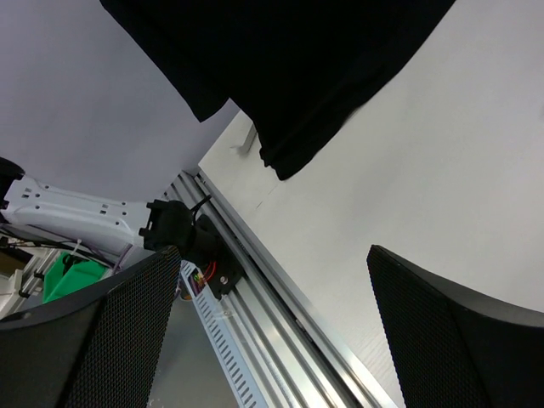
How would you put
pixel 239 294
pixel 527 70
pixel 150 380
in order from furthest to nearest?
1. pixel 239 294
2. pixel 527 70
3. pixel 150 380

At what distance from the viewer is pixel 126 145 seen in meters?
0.763

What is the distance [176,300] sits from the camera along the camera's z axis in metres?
0.643

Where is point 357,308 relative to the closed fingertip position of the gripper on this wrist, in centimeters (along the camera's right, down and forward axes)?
(10.4, 10.6, 26.3)

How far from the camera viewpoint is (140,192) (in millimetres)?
838

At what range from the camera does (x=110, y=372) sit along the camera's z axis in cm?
8.8

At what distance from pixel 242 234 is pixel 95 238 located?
0.440 metres

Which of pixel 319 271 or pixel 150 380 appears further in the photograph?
pixel 319 271

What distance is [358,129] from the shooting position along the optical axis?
1.773ft

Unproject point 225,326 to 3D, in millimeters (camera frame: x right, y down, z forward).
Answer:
(-80, 192, 534)

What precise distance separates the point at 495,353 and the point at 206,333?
546 millimetres

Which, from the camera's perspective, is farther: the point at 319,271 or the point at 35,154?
the point at 35,154

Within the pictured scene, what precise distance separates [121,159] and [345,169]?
53.5 centimetres

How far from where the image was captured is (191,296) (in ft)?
2.034

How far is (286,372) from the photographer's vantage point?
17.30 inches

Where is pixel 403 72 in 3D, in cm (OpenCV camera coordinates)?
(20.6, -21.8, 53.3)

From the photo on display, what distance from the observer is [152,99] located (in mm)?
738

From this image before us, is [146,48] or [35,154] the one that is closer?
[146,48]

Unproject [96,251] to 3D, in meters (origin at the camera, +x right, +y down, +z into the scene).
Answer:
(-0.450, 0.109, 0.831)

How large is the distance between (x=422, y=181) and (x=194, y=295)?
1.426 feet

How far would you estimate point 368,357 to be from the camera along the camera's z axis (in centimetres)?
37.9

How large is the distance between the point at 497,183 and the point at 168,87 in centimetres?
66.0

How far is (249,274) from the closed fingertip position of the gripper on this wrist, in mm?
413

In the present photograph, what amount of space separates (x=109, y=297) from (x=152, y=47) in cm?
46.4

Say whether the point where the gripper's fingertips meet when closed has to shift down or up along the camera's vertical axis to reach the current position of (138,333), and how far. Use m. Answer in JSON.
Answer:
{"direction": "down", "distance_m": 0.021}

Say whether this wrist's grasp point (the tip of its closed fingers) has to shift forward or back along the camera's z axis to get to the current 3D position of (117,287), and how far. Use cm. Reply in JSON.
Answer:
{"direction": "back", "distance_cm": 5.4}

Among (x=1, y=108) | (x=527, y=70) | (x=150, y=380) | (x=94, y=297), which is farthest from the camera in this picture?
(x=1, y=108)
